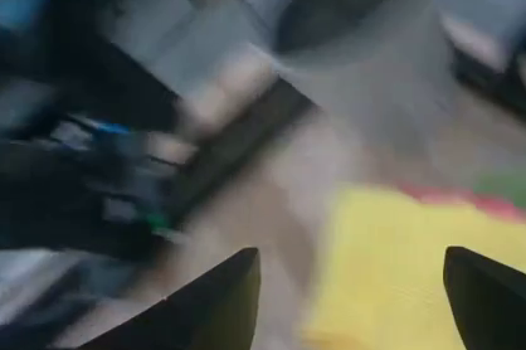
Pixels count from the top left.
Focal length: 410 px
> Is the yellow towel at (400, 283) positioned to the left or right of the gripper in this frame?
To reach the yellow towel at (400, 283), the hand has to go right.
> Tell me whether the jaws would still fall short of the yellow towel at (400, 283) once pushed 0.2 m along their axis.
no
